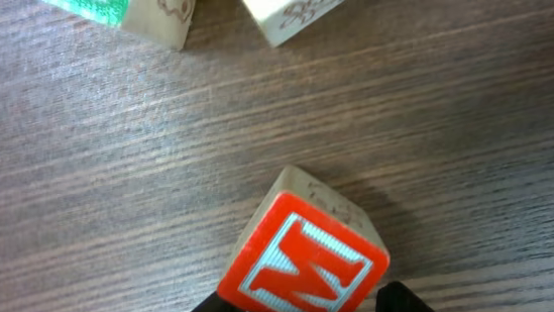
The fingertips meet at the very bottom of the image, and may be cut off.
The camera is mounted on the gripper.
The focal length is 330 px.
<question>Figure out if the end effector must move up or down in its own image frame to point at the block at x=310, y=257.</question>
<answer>Shift up.</answer>
